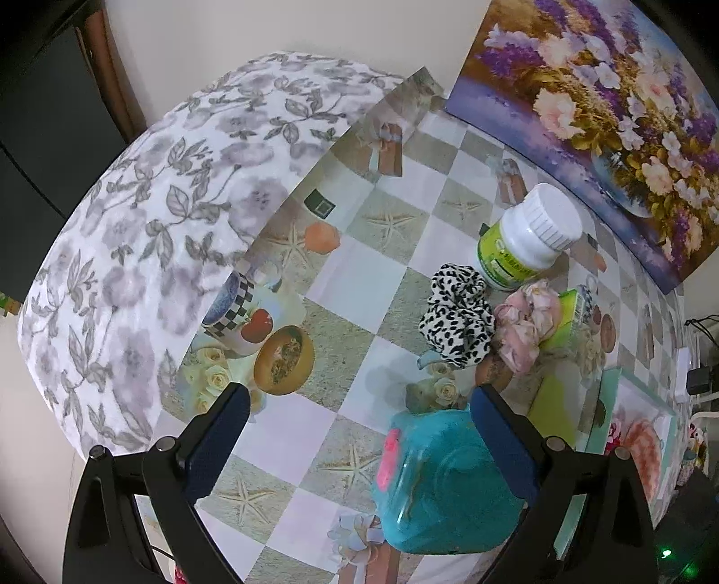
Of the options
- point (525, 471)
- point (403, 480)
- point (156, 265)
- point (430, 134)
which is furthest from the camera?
point (430, 134)

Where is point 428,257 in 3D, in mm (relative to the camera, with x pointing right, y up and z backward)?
(63, 46, -240)

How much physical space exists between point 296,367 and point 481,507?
0.15 m

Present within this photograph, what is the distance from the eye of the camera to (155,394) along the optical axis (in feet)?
0.57

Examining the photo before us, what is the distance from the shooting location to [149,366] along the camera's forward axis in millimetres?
181

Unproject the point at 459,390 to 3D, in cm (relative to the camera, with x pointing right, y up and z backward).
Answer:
(8.3, -6.7, -20.9)

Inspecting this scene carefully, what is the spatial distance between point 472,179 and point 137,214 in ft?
1.28

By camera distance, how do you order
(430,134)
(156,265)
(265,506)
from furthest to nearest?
1. (430,134)
2. (156,265)
3. (265,506)

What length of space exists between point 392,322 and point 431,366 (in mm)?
47

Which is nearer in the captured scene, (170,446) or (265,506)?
(170,446)

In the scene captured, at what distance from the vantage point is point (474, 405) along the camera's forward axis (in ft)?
0.35

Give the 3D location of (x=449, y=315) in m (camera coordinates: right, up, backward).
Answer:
(0.061, -0.004, -0.178)

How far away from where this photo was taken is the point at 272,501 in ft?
0.54

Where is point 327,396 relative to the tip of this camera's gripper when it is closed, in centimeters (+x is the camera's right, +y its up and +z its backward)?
(-2.2, -2.9, -6.4)

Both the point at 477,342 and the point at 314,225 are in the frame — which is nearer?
the point at 477,342

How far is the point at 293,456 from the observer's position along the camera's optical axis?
17.8cm

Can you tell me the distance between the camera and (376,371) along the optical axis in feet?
0.68

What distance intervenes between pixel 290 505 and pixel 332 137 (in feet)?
1.21

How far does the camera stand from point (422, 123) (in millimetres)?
305

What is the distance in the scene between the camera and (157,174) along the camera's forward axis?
239mm

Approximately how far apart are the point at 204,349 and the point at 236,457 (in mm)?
85

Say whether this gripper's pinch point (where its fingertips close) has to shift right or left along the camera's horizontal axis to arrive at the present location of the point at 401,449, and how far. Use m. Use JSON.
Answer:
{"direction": "right", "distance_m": 0.022}

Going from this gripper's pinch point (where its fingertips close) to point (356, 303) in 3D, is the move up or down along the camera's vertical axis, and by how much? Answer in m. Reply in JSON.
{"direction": "up", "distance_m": 0.039}

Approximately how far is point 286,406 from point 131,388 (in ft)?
0.48

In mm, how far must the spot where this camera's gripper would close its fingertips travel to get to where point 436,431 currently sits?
45

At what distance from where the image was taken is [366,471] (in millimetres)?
182
